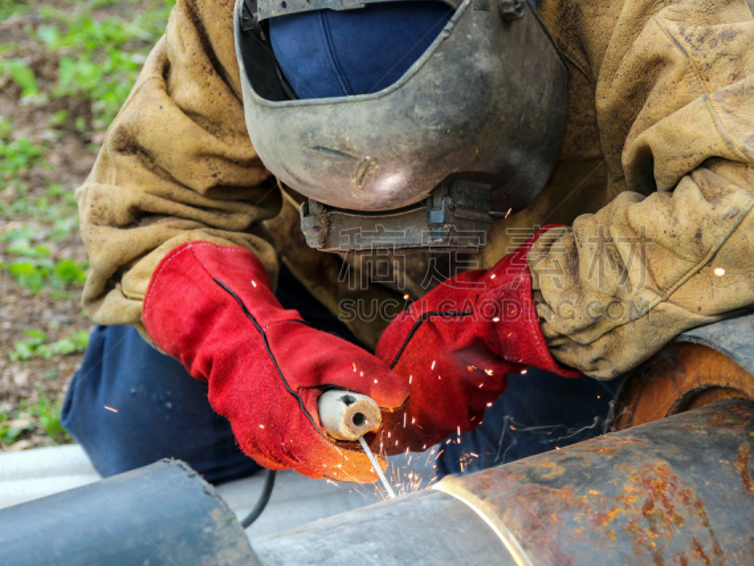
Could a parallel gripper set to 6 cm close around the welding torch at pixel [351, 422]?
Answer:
yes
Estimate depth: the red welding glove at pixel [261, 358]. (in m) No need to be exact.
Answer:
about 1.07 m
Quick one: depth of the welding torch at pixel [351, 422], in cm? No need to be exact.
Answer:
about 96 cm
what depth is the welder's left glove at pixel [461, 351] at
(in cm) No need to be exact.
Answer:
about 108 cm
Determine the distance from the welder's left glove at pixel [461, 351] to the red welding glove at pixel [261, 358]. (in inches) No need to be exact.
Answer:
about 7 in
